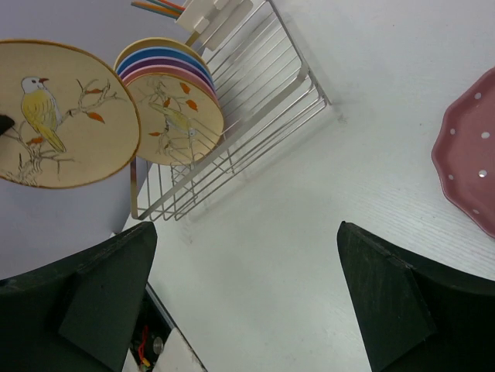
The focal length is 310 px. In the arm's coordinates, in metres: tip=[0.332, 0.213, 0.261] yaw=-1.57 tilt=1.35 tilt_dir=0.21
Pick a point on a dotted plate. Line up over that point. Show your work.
Dotted plate: pixel (462, 154)
Going straight down, the gripper lands at: (407, 276)
Offset right in the image ≈ 0.081 m
Offset up in the image ≈ 0.116 m
Image right, in the arm's axes = (cos(yaw), sin(yaw)) = (cos(-1.57), sin(-1.57)) = (0.001, -1.000)
Image up, in the arm's axes = (-sin(yaw), cos(yaw)) = (1.000, 0.001)
Move = offset right × image right + offset up × image up = 0.081 × (0.001, -1.000) + 0.116 × (1.000, 0.001) = (0.116, -0.081) m
New position = tip + move = (0.332, 0.213) + (0.116, -0.081) = (0.448, 0.132) m
Length of the move = √(0.116² + (-0.081)²) = 0.141 m
Lined up already (within 0.02 m)? 0.141 ≥ 0.02, so no
